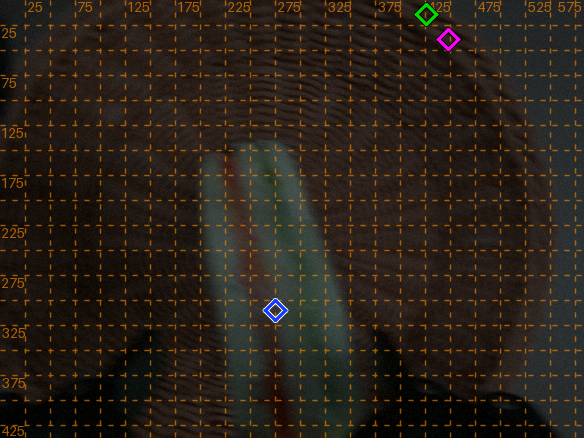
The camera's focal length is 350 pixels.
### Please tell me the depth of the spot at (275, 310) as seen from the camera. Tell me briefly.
About 13.3 cm.

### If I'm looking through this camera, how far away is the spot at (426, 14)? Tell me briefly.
It's roughly 16.6 cm from the lens.

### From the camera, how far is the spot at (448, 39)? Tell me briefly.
About 16.4 cm.

